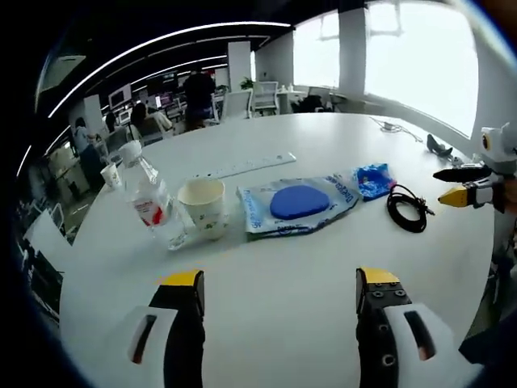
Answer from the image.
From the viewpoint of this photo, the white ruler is 471mm away.
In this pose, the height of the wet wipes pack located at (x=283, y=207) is 23mm.
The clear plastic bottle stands 169mm high.
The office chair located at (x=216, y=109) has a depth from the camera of 2652mm.
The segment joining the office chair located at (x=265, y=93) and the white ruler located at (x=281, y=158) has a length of 2927mm.
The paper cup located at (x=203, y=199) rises 81mm from the table.
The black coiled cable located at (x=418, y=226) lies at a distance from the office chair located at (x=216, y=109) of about 3218mm.
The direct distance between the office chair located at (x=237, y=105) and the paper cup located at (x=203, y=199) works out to 1957mm.
